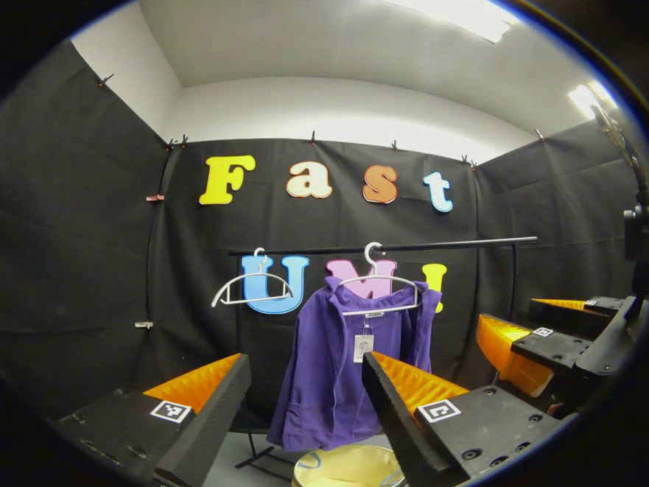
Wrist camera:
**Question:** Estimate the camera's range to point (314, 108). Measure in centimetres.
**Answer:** around 182.1 cm

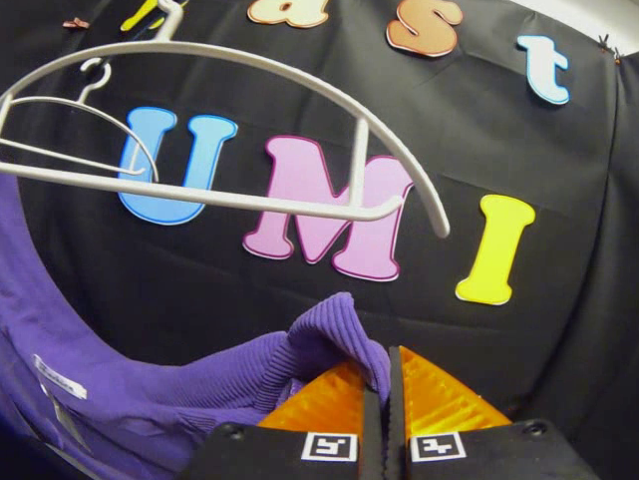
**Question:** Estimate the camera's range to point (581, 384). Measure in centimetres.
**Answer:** around 57.6 cm

